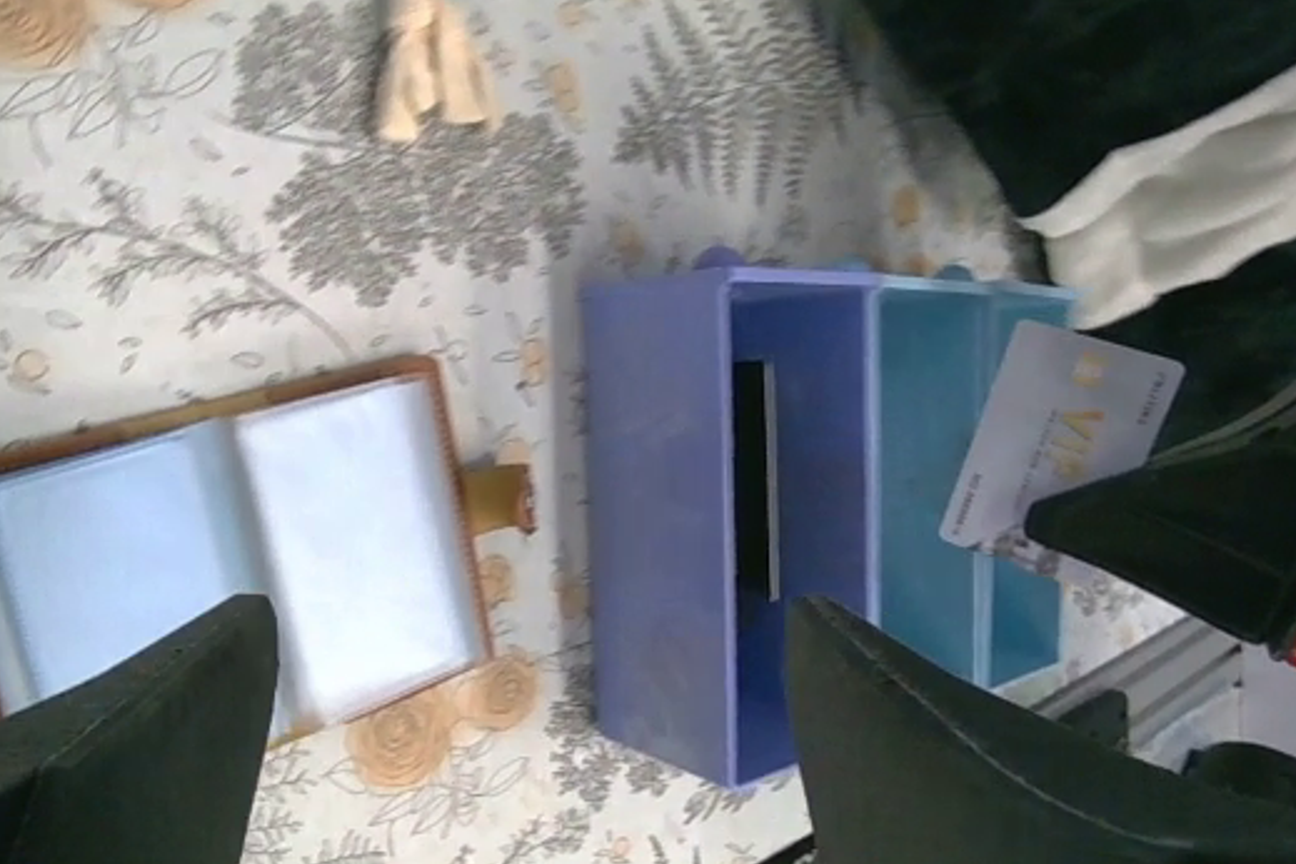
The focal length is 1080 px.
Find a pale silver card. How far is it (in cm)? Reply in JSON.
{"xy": [1060, 438], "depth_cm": 37.4}
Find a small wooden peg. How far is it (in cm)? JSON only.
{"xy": [495, 500], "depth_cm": 36.3}
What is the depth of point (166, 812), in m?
0.105
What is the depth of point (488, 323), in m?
0.363
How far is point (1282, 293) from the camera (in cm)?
54.2
